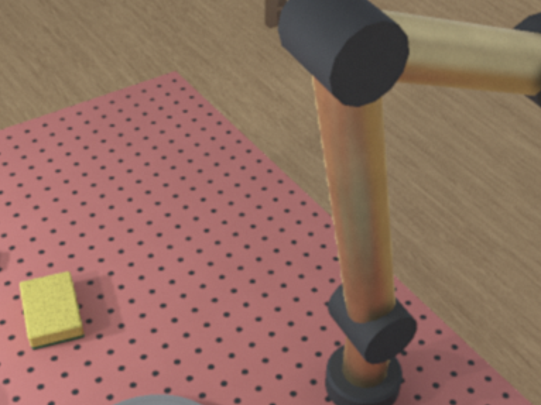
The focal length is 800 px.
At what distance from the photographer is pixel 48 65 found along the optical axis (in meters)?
2.849

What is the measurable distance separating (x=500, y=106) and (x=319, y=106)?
7.135ft

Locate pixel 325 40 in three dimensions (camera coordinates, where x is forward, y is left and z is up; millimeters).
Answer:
(597, -41, 120)

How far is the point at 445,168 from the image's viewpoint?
244.7 centimetres

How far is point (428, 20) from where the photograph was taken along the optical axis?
651 millimetres

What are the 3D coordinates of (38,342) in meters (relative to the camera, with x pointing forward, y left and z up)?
(1.040, 0.297, -0.180)

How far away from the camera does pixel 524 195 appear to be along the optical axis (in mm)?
2356

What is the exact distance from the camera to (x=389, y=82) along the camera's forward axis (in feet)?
2.067

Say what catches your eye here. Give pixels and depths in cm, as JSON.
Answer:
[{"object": "sponge", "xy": [51, 311], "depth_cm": 106.3}]

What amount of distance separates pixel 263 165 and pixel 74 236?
0.325 metres

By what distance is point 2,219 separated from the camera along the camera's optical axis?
1232 millimetres

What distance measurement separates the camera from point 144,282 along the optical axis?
3.727ft

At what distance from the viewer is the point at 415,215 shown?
2.290 metres
